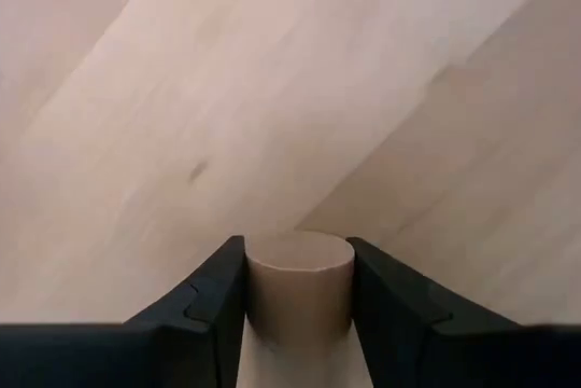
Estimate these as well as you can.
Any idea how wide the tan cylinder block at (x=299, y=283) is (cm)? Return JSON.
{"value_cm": 2.5}
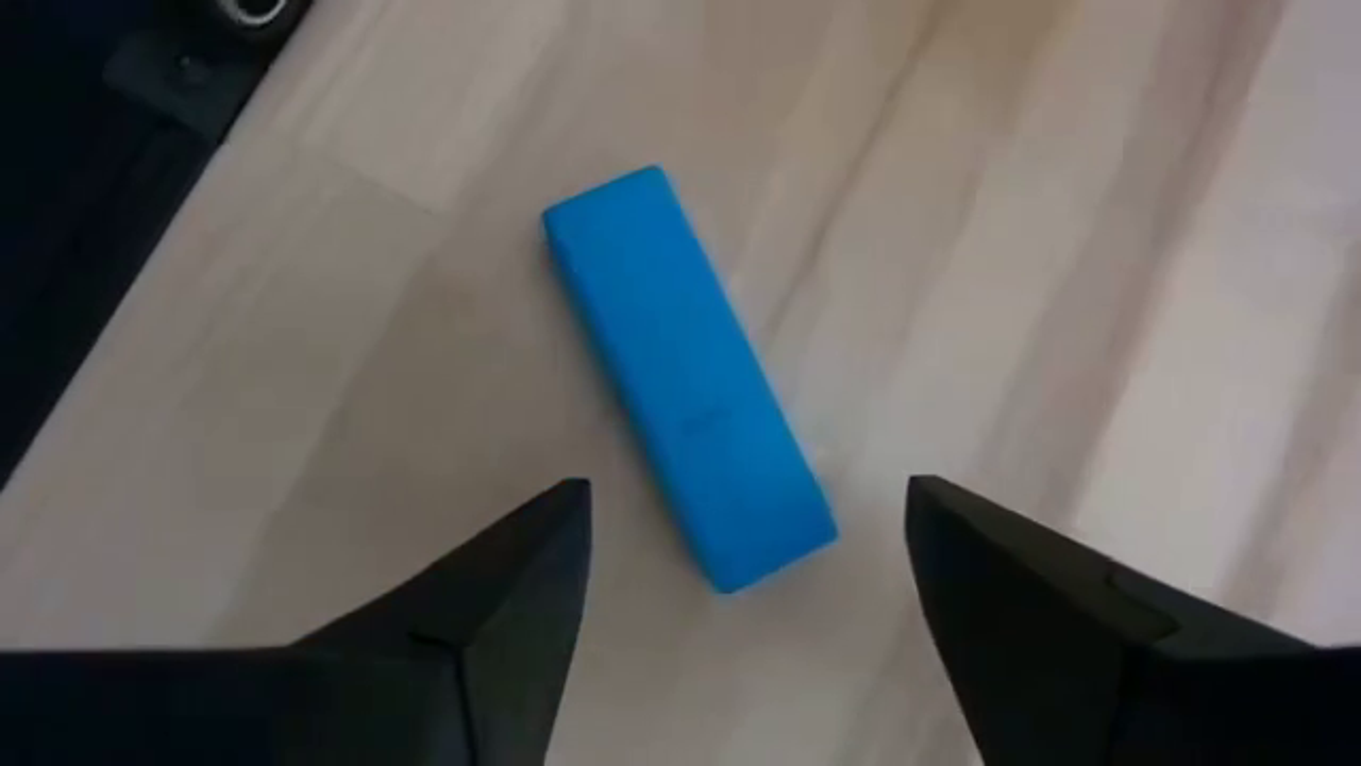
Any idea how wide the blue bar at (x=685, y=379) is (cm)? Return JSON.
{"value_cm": 2.5}
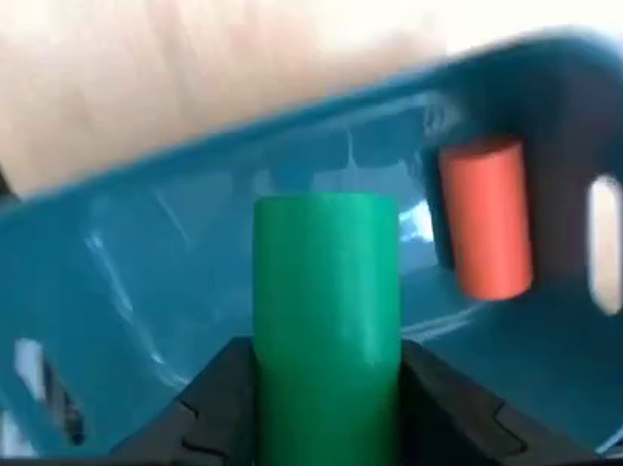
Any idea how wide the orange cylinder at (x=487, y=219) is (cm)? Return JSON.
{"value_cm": 3.2}
